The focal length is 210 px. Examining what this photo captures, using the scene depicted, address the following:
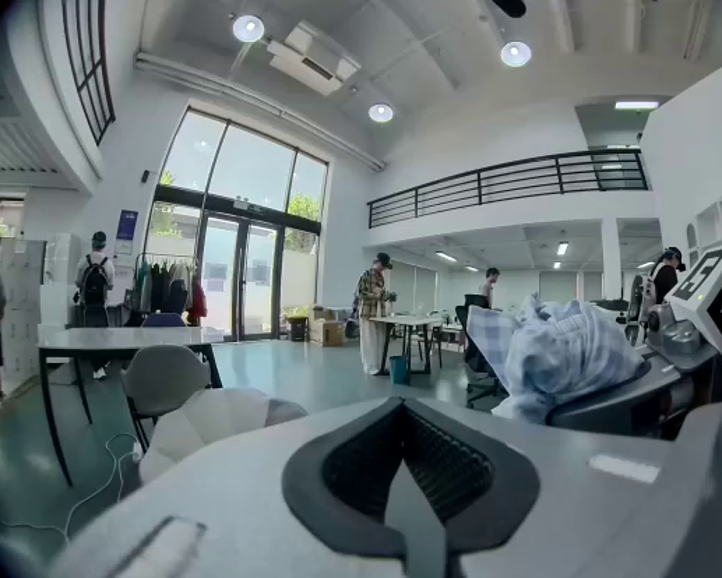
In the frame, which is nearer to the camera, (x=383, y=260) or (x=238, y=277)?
(x=383, y=260)

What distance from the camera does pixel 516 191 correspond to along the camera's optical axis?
2931 mm

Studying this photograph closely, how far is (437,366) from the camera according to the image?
2.812m

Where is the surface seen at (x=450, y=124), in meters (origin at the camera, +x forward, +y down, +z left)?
(3.892, -3.827, -1.896)

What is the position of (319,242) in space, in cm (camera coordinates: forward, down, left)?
(510.2, -112.7, 102.1)

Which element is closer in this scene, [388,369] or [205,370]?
[205,370]

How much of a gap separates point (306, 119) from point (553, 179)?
16.156 feet

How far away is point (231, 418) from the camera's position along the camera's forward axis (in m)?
0.912

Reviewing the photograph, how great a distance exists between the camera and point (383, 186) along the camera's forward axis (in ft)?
17.399

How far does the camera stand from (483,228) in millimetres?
3199

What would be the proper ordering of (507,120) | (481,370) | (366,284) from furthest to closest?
1. (507,120)
2. (366,284)
3. (481,370)

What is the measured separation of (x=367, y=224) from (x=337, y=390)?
179.51 inches

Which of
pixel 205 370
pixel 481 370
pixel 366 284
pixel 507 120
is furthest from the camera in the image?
pixel 507 120

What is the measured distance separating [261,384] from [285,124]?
196.04 inches

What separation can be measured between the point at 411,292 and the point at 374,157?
4.210 meters

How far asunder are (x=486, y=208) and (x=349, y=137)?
3.909 metres

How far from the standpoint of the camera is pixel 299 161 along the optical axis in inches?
187.66

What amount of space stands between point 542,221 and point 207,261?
226.69 inches

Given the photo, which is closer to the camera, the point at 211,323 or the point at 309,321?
the point at 211,323

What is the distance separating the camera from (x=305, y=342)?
14.135ft

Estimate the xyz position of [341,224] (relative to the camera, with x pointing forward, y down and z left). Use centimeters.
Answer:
(522.1, -161.7, 50.8)

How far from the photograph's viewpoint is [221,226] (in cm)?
372.8

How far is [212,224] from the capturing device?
11.878ft
